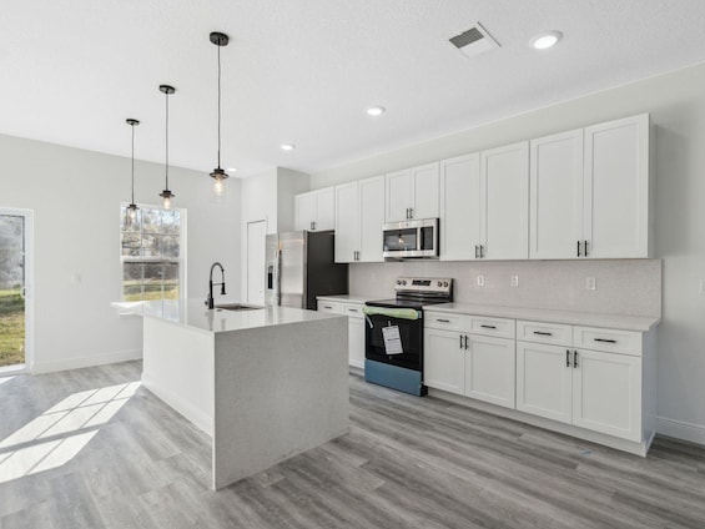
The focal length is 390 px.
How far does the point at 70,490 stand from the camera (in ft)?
7.61

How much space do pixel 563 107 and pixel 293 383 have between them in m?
3.28

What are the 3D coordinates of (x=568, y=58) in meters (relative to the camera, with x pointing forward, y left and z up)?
(2.78, -1.53, 1.47)

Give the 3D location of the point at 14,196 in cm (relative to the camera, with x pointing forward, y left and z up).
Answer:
(457, 385, 77)

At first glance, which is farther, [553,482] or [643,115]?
[643,115]

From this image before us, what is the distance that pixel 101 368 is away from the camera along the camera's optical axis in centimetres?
499

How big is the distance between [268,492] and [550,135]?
339cm

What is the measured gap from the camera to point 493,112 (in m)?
3.77

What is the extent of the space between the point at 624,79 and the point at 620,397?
2421mm

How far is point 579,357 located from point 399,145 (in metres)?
3.06

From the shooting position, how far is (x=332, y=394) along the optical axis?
2993 mm

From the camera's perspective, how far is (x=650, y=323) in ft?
8.93

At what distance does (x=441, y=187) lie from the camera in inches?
161

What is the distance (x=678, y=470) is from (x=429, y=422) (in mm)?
1631

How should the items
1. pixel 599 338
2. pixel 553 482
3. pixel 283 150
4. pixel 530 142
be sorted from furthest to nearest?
pixel 283 150 > pixel 530 142 > pixel 599 338 > pixel 553 482

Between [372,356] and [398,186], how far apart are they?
1933mm

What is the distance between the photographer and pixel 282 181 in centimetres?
582

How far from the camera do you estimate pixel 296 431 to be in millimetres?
2748

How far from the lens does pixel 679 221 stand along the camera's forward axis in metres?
2.91

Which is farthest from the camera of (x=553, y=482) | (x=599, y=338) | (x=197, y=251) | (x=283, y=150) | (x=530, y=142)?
(x=197, y=251)

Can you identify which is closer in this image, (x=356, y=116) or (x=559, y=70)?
(x=559, y=70)

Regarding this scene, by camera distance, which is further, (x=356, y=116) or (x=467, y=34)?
(x=356, y=116)

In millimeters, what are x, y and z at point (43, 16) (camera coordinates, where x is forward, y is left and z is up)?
(2377, 1835, 1470)
